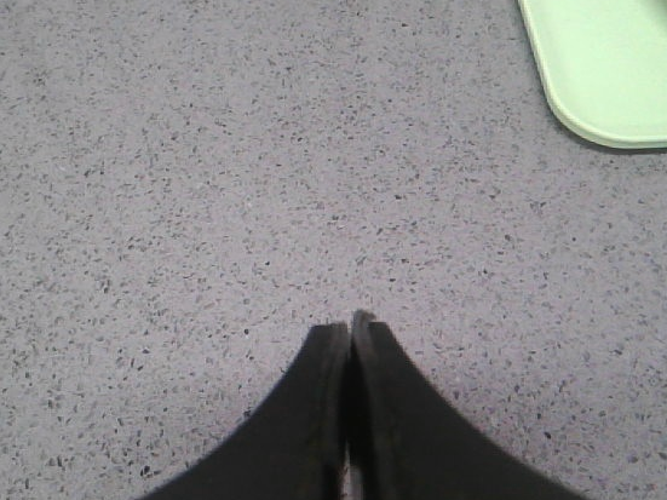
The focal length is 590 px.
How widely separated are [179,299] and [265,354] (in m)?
0.04

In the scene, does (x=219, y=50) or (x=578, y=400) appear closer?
(x=578, y=400)

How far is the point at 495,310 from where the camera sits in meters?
0.25

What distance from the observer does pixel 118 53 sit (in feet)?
1.07

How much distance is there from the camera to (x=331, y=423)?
0.264 ft

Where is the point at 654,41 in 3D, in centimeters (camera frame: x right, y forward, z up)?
(17.7, 32.2, 11.5)

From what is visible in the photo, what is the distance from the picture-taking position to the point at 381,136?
29.4cm

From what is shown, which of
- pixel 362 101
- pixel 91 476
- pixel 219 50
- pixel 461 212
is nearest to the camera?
pixel 91 476

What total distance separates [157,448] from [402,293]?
112mm

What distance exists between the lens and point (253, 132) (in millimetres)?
297

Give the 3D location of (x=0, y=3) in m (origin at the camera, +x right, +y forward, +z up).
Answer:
(-0.195, 0.350, 0.145)

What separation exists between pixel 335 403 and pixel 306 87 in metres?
0.25

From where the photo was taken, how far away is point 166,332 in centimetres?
24.7

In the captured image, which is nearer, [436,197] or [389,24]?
[436,197]

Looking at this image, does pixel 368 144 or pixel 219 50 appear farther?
pixel 219 50

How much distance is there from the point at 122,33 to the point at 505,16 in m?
0.22

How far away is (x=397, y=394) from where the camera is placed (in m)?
0.09

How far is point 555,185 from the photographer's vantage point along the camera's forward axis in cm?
27.9

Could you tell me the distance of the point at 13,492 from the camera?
0.22m

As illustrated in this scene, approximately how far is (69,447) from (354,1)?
0.27 metres

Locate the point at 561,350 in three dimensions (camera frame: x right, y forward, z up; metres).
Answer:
(0.092, 0.240, -0.040)

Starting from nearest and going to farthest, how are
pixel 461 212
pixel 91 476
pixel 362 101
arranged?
pixel 91 476, pixel 461 212, pixel 362 101
